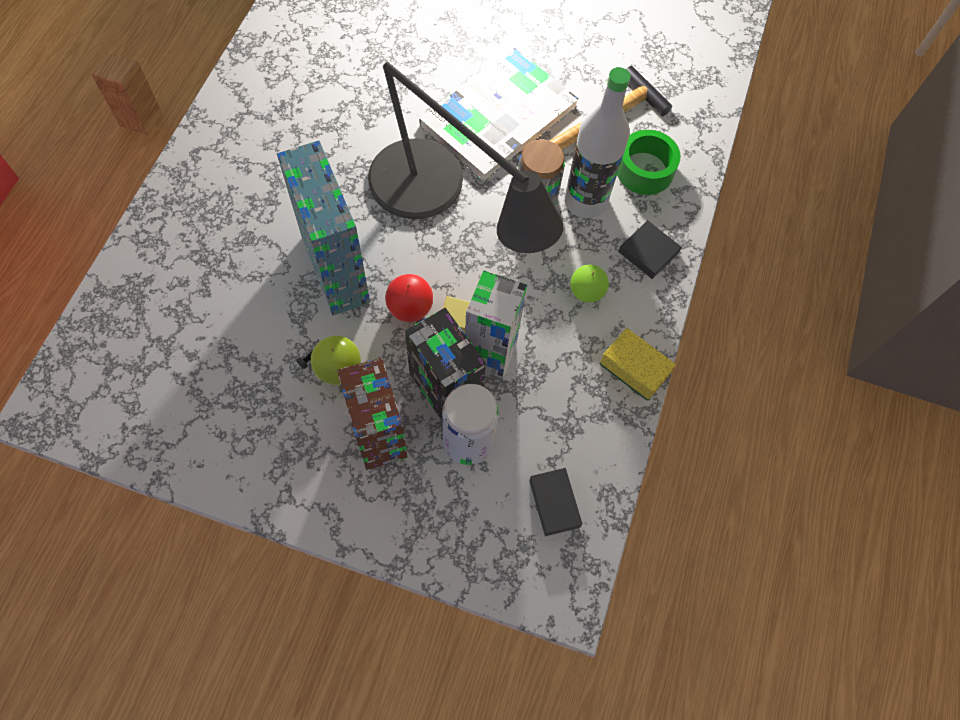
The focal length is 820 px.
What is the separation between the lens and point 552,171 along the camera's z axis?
130.9cm

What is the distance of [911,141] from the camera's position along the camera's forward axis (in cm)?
226.1

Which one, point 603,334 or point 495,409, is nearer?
point 495,409

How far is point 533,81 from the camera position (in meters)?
1.50

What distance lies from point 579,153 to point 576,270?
0.597 feet

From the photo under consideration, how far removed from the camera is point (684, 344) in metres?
2.19

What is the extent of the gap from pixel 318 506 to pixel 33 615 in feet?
3.54

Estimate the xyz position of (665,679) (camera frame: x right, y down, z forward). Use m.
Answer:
(0.417, 0.718, 1.853)

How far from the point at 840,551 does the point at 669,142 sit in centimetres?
114.2

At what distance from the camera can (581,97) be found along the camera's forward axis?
1.51 metres

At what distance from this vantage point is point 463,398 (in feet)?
3.65

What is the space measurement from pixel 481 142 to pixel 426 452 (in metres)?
0.46

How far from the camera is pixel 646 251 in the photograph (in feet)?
4.47

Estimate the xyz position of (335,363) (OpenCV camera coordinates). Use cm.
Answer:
(-21.3, 0.5, 121.5)

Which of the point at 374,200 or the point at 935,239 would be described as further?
the point at 935,239

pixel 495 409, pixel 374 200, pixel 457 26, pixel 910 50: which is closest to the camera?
pixel 495 409

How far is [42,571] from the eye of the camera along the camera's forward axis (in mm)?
1895
